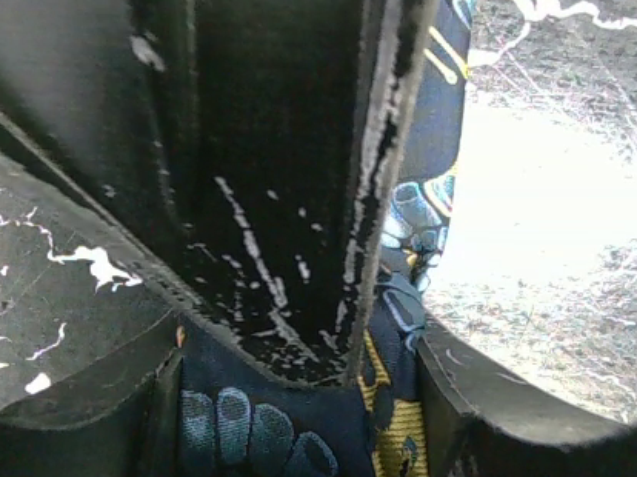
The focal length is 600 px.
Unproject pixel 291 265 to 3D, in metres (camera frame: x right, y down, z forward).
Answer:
(-0.003, 0.003, 0.074)

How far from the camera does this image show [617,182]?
0.506ft

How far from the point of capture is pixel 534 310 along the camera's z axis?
0.512 feet

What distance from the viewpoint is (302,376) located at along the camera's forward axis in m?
0.096

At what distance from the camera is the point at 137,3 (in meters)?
0.049

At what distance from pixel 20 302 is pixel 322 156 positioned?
0.122m

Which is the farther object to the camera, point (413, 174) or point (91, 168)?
point (413, 174)

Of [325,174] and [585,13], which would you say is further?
[585,13]

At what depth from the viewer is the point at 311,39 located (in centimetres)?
5.1

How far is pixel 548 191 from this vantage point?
0.505 feet

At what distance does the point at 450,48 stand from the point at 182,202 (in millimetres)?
104

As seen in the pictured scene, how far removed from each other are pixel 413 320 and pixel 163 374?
5.1cm

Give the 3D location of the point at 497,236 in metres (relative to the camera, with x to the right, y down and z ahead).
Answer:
(0.046, -0.001, 0.155)

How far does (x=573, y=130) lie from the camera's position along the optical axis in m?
0.153

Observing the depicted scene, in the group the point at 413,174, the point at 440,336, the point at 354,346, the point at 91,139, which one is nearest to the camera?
the point at 91,139

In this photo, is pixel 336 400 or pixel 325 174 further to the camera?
pixel 336 400

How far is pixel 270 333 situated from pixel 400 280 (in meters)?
0.057

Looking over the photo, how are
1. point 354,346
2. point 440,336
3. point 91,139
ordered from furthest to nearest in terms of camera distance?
point 440,336 > point 354,346 > point 91,139

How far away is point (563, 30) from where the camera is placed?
152mm

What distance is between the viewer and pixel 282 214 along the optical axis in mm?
68

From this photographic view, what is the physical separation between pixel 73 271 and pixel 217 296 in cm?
8.9

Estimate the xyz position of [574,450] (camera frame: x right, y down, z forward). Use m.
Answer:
(0.014, 0.012, 0.033)

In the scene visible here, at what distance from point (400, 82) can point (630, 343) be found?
13.4 centimetres
